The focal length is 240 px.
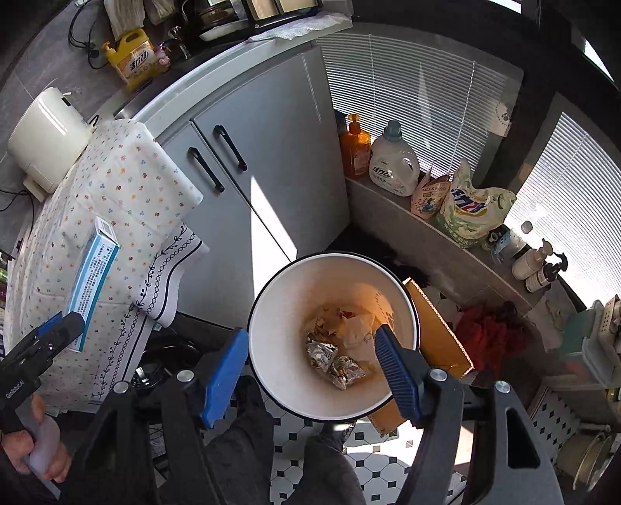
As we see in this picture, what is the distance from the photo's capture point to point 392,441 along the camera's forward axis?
0.745 m

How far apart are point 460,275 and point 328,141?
0.625 m

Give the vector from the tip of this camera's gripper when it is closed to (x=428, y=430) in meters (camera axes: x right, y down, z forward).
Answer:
(0.031, 0.008, -0.081)

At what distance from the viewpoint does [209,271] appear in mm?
561

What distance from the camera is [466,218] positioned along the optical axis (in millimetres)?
523

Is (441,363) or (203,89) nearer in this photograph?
(203,89)

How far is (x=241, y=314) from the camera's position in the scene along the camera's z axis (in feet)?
2.638

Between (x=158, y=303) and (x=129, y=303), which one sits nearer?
(x=129, y=303)

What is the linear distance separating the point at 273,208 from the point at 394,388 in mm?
578

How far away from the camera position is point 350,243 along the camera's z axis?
105.5 cm

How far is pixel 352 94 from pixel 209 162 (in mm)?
507

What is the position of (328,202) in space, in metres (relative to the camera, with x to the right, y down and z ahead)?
(0.062, -0.220, 0.801)

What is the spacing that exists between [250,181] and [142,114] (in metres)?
0.282

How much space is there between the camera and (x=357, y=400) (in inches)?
12.19

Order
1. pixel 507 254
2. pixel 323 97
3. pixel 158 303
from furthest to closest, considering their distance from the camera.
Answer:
pixel 507 254 → pixel 323 97 → pixel 158 303

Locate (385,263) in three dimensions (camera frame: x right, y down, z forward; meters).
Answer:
(0.326, -0.012, 1.002)

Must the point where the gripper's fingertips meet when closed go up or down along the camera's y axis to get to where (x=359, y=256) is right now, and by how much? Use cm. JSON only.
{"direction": "up", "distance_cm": 5.1}

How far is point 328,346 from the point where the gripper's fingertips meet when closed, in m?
0.393

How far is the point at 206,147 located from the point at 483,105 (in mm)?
596

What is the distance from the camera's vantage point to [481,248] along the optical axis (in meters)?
0.595

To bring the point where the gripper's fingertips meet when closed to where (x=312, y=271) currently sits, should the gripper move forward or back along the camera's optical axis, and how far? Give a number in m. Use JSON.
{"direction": "forward", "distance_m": 0.247}

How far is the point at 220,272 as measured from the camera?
0.594 metres

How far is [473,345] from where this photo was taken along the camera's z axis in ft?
2.145

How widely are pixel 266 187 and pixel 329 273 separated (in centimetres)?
28.4

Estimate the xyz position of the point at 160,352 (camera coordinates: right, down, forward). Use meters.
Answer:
(-0.413, 0.236, 0.531)

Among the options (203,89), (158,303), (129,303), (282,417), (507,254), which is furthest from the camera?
(282,417)

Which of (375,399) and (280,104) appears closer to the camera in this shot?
(375,399)
